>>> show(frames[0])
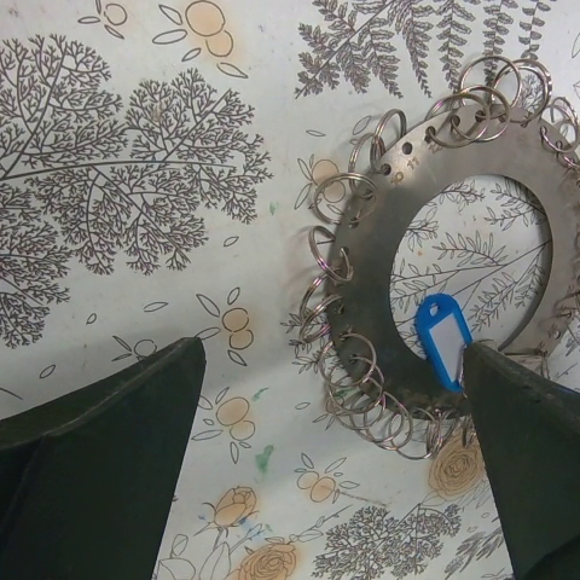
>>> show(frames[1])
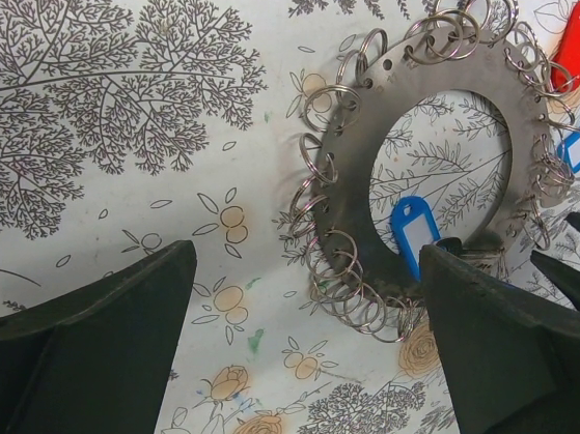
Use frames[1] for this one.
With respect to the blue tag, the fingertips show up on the left side of the frame.
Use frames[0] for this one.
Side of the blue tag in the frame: right.
